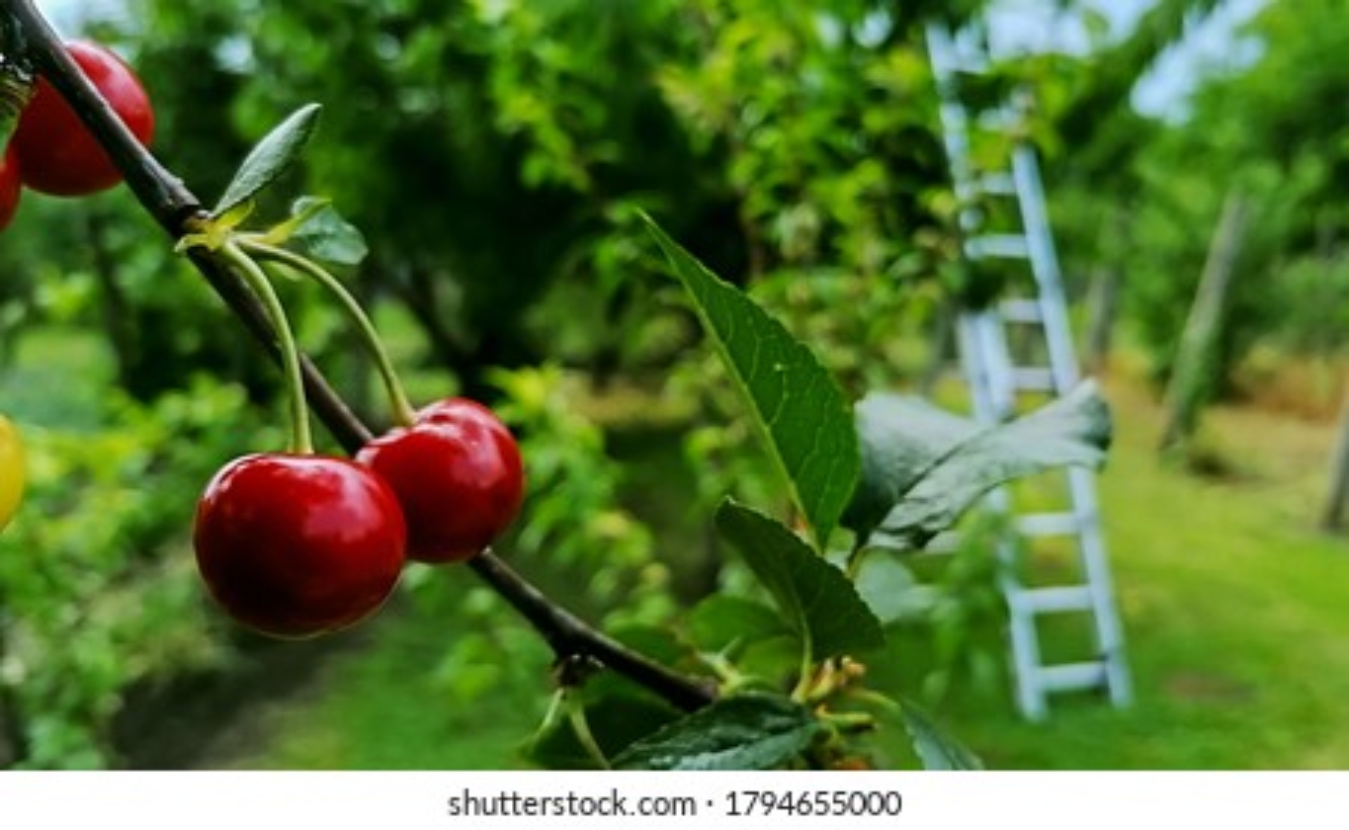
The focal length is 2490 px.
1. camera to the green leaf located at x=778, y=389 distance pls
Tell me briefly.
The camera is 30.7 cm from the green leaf located at x=778, y=389.
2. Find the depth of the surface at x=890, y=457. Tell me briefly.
Roughly 32.1 cm.
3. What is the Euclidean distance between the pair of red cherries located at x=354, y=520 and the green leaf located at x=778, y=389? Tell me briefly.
That's roughly 5.4 cm.
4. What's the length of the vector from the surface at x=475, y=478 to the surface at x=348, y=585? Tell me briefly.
Looks like 2.0 cm.
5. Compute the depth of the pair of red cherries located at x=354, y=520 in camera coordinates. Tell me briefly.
Depth: 29.5 cm.
